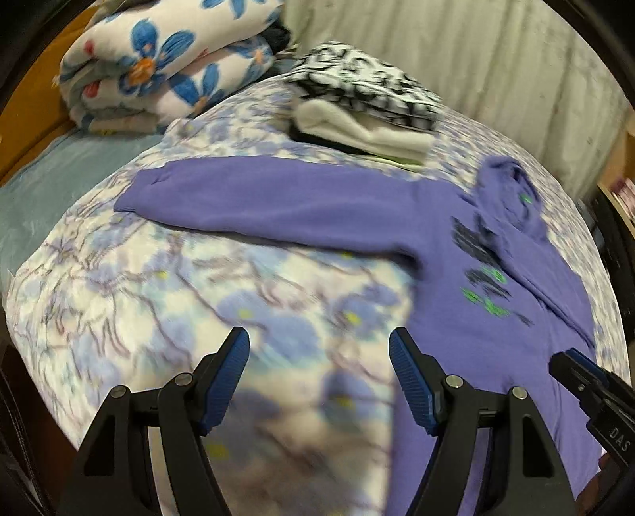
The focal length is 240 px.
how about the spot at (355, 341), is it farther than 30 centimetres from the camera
no
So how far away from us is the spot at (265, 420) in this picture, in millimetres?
Estimated at 130 millimetres.
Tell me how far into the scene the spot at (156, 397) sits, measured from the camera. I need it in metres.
It's about 0.063 metres away.
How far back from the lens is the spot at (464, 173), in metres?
Roughly 0.446 metres from the viewpoint.
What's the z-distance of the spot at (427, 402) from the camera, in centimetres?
Around 6.5 centimetres.
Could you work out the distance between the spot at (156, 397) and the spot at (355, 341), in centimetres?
My estimate is 15.9 centimetres.
